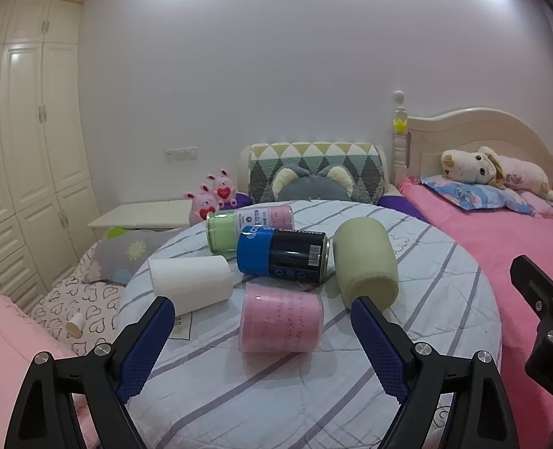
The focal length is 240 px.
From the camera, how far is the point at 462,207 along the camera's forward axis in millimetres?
820

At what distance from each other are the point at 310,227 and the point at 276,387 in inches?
12.64

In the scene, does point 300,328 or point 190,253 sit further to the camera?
point 190,253

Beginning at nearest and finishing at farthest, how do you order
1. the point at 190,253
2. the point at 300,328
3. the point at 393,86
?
the point at 300,328 → the point at 190,253 → the point at 393,86

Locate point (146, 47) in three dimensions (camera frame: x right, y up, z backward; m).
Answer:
(-0.825, 1.175, -1.111)

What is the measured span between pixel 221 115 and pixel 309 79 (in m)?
0.533

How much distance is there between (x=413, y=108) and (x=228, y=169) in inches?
44.85

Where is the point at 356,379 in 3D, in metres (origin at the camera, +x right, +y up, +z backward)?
(0.070, -0.130, -0.169)

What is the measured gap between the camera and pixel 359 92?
3.624ft

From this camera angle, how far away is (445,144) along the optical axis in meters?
1.088

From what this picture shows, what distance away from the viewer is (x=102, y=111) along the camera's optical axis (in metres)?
1.325

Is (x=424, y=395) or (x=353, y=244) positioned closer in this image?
(x=424, y=395)

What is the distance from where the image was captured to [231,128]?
4.271 ft

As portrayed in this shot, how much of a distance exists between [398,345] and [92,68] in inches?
87.07

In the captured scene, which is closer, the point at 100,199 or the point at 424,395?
the point at 424,395

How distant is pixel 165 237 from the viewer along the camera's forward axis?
3.466 feet

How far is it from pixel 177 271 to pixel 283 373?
145 millimetres

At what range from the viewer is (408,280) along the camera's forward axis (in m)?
0.282

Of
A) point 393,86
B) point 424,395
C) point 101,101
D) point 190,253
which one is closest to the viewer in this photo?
point 424,395

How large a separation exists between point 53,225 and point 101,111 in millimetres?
922

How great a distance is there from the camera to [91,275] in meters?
0.985

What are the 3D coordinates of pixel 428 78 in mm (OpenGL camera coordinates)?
(862, 818, -984)

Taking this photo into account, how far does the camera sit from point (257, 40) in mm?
1058
